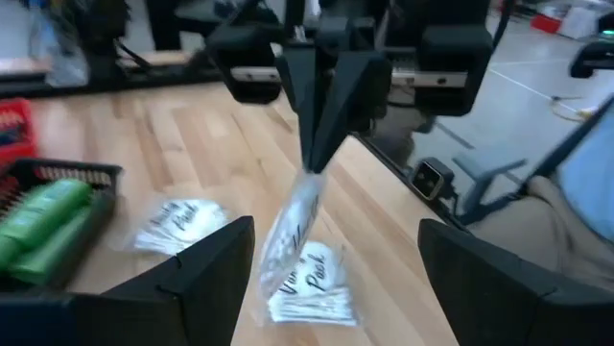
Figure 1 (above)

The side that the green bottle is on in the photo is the left.
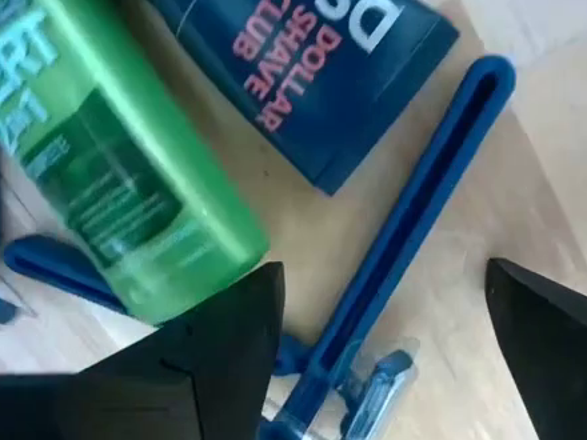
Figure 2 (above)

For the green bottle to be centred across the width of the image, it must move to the right.
